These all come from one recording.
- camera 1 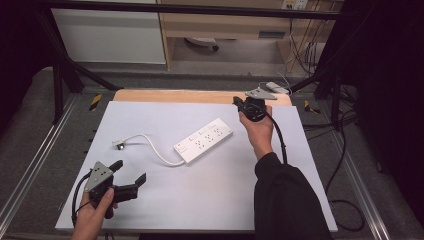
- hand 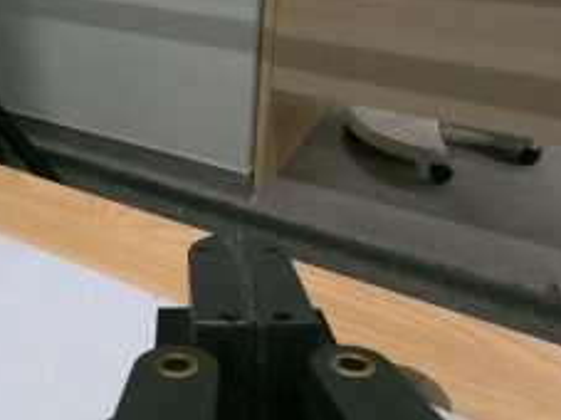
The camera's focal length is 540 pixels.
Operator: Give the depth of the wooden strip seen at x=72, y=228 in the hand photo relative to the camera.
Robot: 39.8 centimetres
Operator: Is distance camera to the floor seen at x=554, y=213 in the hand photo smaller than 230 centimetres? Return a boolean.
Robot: true
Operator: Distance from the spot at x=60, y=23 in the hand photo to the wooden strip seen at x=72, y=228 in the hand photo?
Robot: 129.7 centimetres
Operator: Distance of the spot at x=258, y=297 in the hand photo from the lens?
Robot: 8.6 centimetres
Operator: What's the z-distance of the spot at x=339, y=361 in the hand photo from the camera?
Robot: 7.4 centimetres
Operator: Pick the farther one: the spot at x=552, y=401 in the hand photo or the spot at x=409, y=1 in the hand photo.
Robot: the spot at x=409, y=1 in the hand photo
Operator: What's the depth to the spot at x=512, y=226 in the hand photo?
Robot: 155.4 centimetres
